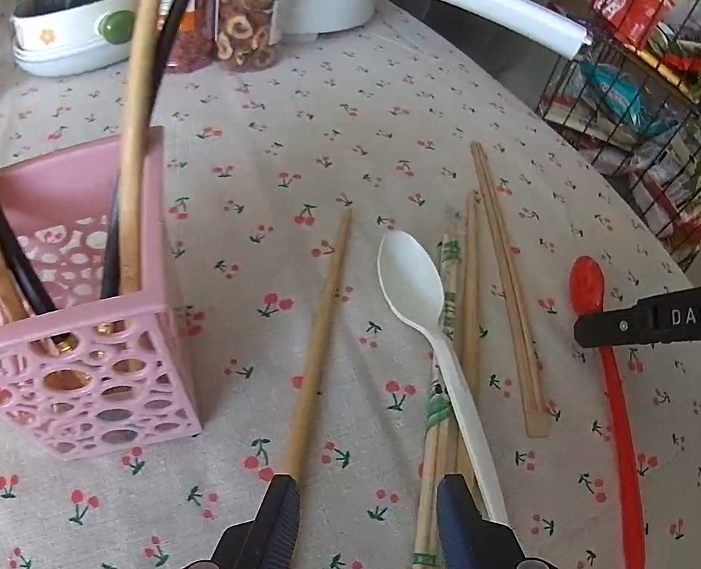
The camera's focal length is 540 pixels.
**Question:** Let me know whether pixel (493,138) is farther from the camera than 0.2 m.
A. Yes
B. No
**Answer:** A.

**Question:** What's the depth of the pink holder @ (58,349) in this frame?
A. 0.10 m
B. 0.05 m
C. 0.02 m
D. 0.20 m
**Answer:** A.

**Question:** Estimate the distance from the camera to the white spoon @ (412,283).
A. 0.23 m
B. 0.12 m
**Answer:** A.

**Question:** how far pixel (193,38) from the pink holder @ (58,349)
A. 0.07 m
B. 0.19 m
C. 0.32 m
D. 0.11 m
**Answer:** C.

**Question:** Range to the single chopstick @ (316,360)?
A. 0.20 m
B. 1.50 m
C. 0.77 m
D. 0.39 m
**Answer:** A.

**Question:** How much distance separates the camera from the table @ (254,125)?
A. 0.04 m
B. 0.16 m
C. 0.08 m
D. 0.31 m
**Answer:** D.

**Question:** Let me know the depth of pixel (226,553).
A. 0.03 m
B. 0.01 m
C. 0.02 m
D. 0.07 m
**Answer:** D.

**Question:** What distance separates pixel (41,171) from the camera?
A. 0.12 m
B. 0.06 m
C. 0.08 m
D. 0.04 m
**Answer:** A.

